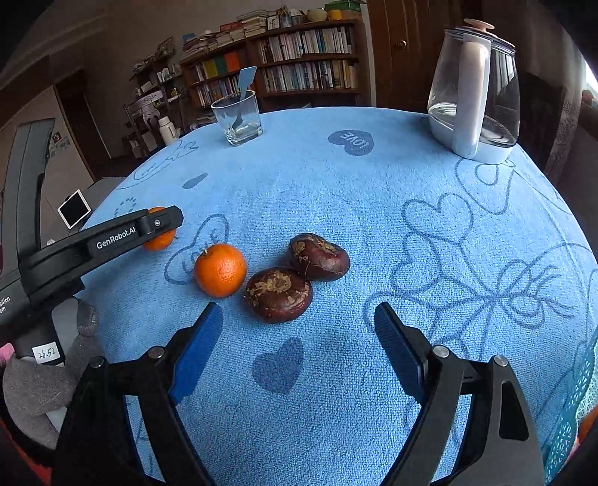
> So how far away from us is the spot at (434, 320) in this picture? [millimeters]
123 mm or so.
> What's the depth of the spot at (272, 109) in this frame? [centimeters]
I'd estimate 164.3 cm.
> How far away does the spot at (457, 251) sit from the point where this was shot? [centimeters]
14.9 cm.
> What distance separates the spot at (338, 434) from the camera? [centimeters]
Close to 9.3 cm.
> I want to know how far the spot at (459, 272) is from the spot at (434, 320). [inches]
I get 1.8 in.
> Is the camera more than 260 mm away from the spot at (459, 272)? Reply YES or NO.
NO
